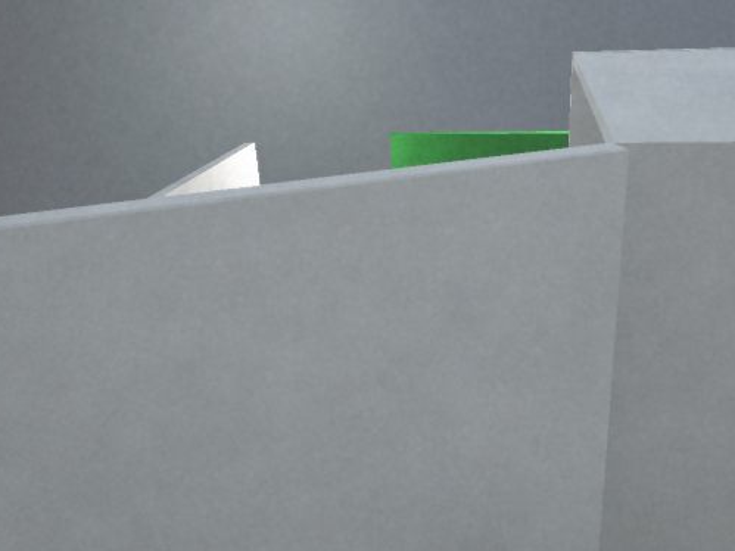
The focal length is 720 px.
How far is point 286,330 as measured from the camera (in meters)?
0.285

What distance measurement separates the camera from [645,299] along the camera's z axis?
1.075 ft

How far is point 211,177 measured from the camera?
4.154 ft

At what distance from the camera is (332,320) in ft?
0.946

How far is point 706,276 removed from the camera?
0.317 m

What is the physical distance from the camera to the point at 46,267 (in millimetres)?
254

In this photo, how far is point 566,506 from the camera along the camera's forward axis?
0.360m

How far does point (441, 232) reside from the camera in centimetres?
28.7

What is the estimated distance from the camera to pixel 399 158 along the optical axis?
1.498m
